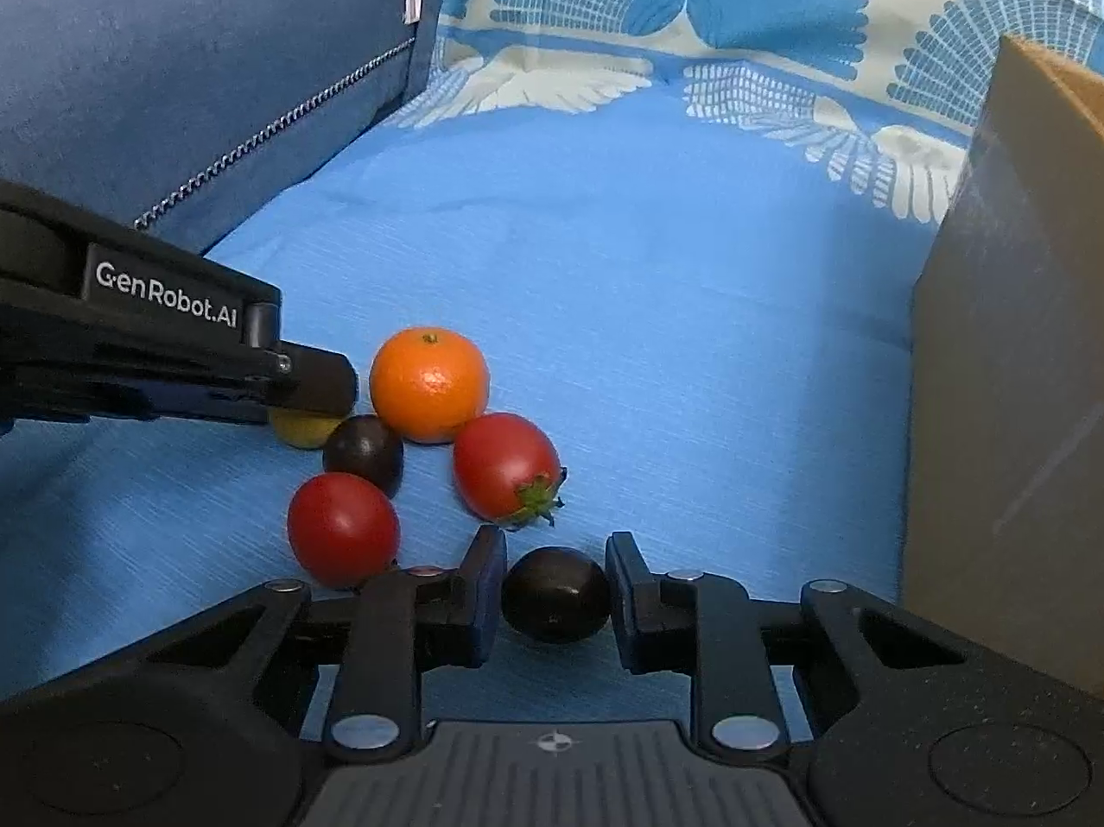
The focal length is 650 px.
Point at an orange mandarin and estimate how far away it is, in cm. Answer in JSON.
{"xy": [432, 384], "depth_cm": 19.3}
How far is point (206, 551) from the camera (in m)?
0.18
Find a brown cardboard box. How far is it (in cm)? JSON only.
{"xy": [1082, 419], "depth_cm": 10.1}
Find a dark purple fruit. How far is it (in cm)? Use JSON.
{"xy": [554, 595], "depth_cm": 12.7}
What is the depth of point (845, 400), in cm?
22.9
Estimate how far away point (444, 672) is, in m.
0.16
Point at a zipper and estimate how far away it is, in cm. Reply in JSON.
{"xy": [274, 138], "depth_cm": 32.0}
